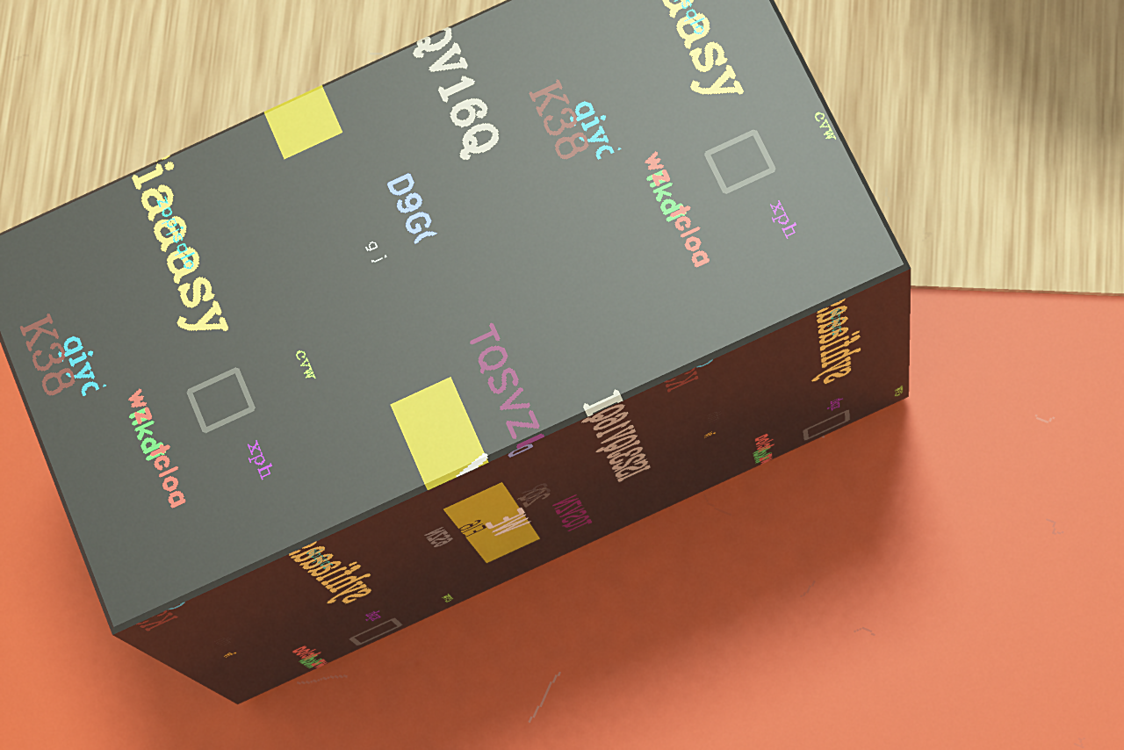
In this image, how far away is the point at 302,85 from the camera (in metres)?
0.472

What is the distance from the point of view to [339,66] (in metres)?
0.472

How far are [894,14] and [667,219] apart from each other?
4.13 inches

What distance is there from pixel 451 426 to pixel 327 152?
0.158 ft

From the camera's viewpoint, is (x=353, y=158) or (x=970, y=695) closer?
(x=353, y=158)

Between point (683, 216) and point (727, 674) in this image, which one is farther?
point (727, 674)

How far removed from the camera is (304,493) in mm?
372

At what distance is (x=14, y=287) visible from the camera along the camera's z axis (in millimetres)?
386

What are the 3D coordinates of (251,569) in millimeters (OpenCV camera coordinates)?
(-46, 29, 370)

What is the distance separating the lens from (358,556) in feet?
1.270

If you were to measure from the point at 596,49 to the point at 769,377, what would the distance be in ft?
0.188

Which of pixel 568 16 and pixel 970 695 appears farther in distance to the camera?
pixel 970 695

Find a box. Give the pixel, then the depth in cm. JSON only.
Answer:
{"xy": [447, 324], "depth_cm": 37.6}

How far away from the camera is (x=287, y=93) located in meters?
0.472

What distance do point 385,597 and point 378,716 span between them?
0.033 m

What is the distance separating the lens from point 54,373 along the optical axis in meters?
0.382

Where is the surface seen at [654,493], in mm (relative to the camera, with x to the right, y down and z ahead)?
(16, 20, 428)

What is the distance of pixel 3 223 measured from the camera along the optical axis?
47.2cm
